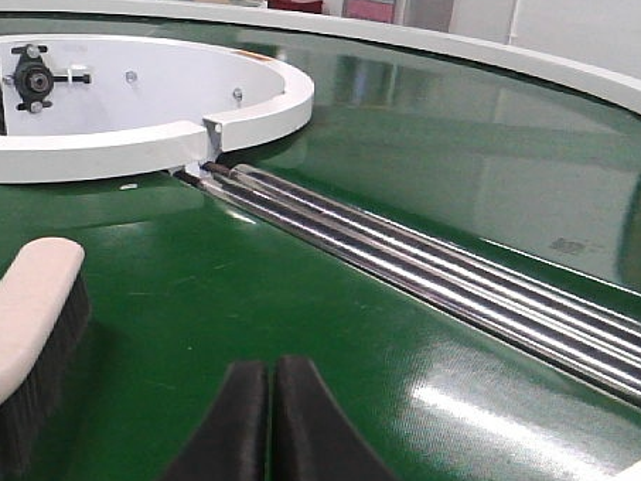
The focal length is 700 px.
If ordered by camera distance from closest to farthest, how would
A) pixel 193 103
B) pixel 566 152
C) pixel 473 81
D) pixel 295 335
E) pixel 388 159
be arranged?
pixel 295 335 → pixel 388 159 → pixel 566 152 → pixel 193 103 → pixel 473 81

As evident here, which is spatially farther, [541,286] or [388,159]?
[388,159]

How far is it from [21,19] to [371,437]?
4.765 feet

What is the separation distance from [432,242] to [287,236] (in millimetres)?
121

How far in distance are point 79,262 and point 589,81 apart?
3.296ft

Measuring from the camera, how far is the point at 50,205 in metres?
0.59

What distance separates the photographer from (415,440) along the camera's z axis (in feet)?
1.19

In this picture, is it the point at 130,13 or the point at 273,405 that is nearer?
the point at 273,405

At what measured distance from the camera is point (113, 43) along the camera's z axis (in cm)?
113.5

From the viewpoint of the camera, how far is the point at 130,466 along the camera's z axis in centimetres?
32.6

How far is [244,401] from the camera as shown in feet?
0.33

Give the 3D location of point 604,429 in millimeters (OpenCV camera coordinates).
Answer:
(150, 101, 389)

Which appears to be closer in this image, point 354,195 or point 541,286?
point 541,286

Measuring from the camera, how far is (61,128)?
1.15 meters

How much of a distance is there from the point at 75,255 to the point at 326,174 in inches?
14.72

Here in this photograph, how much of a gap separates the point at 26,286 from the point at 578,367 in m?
0.32

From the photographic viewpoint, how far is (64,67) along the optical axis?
1.11m

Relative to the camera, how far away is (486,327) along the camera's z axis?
47.4 centimetres

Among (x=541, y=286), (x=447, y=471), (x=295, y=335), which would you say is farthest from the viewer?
(x=541, y=286)

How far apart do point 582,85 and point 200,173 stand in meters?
0.75

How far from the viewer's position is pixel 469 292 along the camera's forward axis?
0.52m

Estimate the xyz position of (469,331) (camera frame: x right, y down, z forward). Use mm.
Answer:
(96, 59, 465)

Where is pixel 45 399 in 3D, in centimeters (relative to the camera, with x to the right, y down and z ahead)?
(-13.9, 8.1, 34.8)
